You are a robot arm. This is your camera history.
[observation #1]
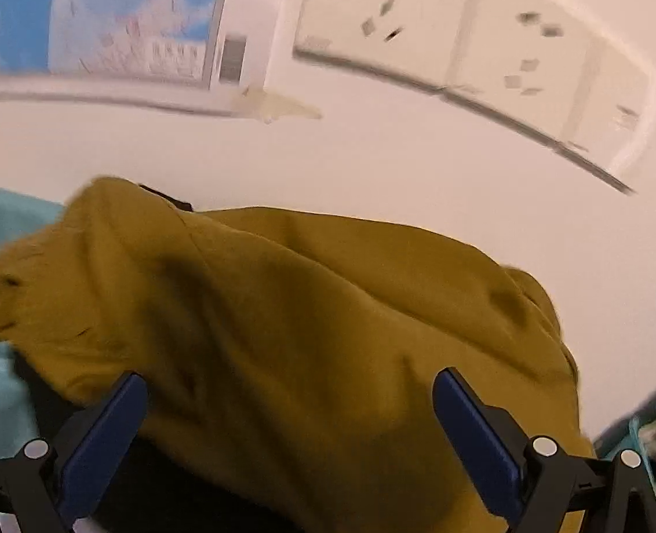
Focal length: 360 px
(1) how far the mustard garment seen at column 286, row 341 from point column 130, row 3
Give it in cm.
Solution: 19.7 centimeters
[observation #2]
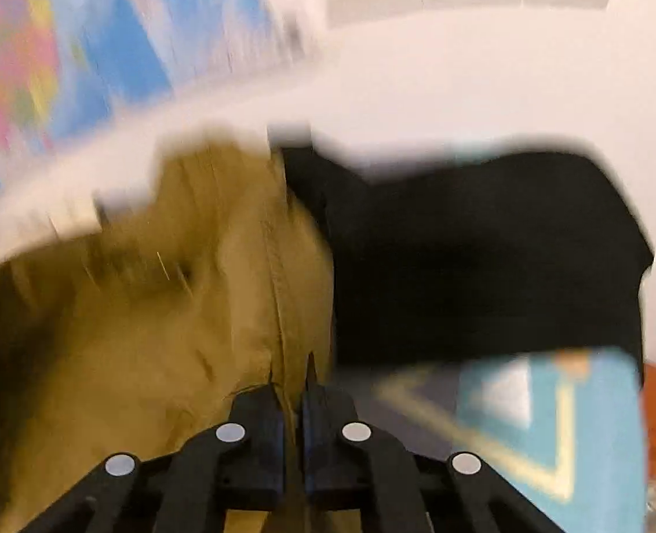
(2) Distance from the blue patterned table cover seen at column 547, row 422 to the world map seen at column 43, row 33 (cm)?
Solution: 56.9 centimeters
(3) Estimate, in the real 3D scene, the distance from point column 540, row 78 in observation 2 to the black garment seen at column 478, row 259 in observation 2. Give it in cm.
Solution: 16.8 centimeters
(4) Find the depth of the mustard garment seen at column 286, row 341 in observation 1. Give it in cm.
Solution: 12.5 centimeters
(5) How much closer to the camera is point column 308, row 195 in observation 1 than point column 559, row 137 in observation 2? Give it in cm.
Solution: 6.3 centimeters
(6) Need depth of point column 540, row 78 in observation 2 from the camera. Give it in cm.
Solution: 22.1 centimeters
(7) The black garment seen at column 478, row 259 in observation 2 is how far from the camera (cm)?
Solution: 20.4 centimeters
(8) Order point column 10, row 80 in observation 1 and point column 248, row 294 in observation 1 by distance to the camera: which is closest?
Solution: point column 248, row 294 in observation 1
